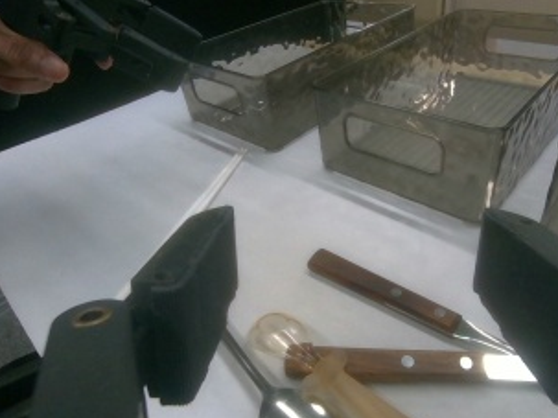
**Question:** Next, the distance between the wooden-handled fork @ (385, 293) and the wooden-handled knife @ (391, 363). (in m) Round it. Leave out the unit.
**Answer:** 0.04

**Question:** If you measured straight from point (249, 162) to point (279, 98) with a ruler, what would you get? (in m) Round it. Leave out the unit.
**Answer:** 0.07

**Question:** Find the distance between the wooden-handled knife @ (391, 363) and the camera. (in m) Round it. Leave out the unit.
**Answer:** 0.19

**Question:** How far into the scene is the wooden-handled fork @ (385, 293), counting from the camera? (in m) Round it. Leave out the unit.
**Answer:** 0.23

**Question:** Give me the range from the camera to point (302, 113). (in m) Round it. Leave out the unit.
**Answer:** 0.40

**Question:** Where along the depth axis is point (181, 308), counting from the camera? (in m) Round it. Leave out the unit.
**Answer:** 0.07

